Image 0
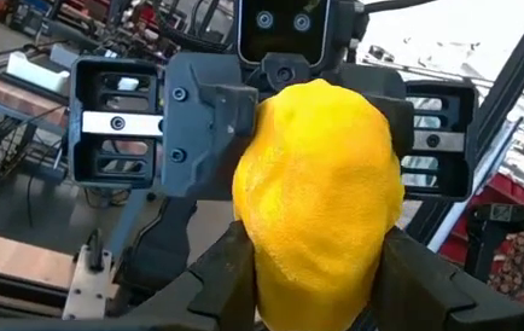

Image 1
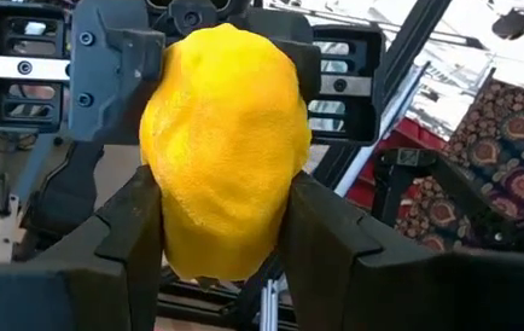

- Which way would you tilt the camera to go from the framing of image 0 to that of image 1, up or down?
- Down.
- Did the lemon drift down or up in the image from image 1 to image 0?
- Down.
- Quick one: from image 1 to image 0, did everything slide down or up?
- Down.
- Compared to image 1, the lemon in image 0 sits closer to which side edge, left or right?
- Right.
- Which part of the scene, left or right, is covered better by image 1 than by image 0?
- Right.
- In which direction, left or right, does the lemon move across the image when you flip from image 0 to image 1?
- Left.
